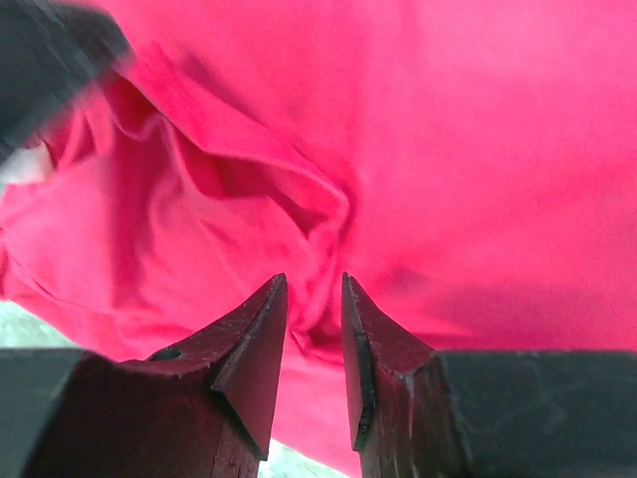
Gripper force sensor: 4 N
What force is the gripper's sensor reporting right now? The gripper's force sensor is reporting 4 N.
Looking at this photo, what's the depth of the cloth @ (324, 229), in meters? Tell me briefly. The estimated depth of the cloth @ (324, 229) from the camera is 0.181m.
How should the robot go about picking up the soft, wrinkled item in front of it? Pinch one of the raised folds gently and lift slowly so it doesn't snag or slip.
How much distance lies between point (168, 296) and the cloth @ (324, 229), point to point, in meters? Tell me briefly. Between point (168, 296) and the cloth @ (324, 229), the distance is 0.105m.
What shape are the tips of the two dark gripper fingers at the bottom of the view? They taper to narrow, pointed ends.
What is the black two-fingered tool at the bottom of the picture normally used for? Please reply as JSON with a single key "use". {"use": "grasping and holding objects"}
